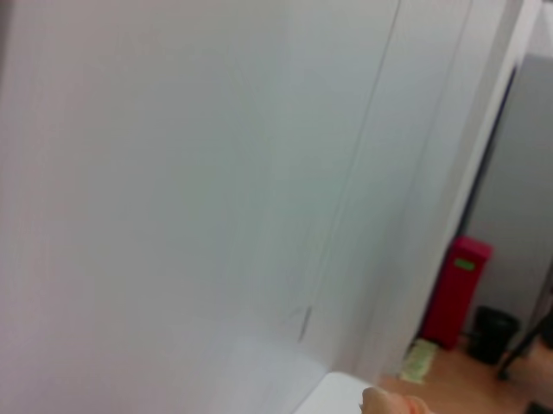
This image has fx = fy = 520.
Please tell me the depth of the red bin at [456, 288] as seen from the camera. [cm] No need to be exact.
About 179cm.
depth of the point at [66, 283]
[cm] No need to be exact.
Approximately 22cm.
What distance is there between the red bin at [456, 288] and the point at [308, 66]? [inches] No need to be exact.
62in
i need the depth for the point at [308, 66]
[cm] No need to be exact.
37cm.
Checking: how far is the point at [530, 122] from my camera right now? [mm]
Around 1759mm.
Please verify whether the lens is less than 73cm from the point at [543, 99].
no
